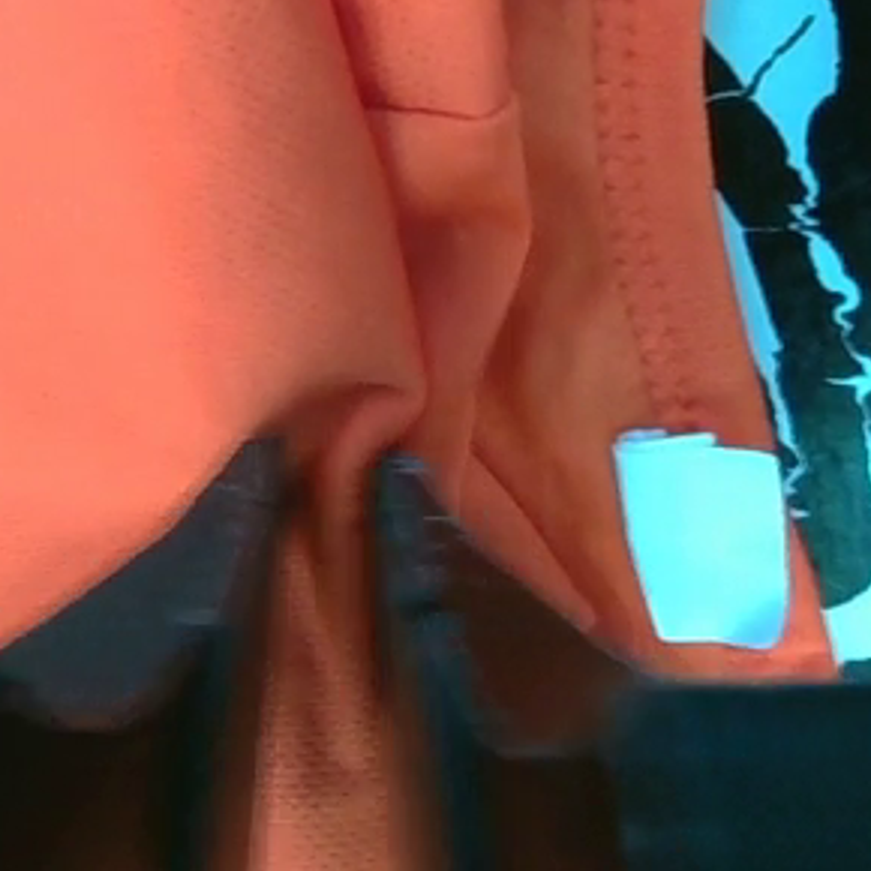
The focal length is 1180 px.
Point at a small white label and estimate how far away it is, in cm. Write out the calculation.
Pixel: (704, 506)
Opposite edges: (629, 540), (785, 540)
Span in pixels = 785 − 629 = 156 px
True span ≈ 1.8 cm
Distance = focal length × true span ÷ span in pixels = 1180 × 1.8 ÷ 156 = 13.6 cm
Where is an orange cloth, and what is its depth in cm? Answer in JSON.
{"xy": [136, 46], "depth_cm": 12.0}
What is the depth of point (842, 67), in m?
0.129
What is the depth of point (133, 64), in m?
0.121
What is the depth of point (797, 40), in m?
0.129
